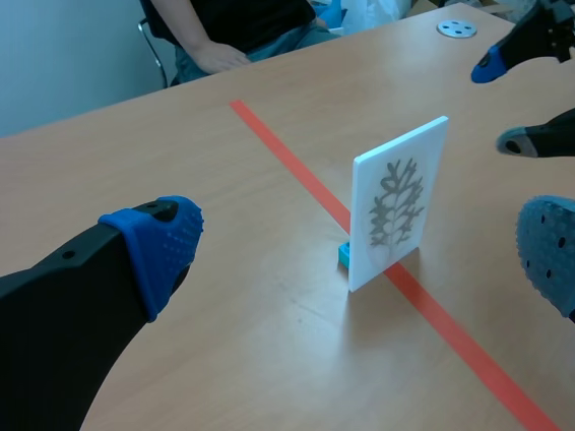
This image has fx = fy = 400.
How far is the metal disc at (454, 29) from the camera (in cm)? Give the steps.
Actual size ≈ 7.6 cm
Endpoints: (437, 29), (475, 29)
Size in the image = 475 - 437 = 38 px
Distance = focal length · actual size / size in the image = 400 · 7.6 / 38 = 80.0 cm
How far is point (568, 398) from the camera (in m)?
0.30
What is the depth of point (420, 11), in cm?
261.5
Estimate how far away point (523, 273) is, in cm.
38.0
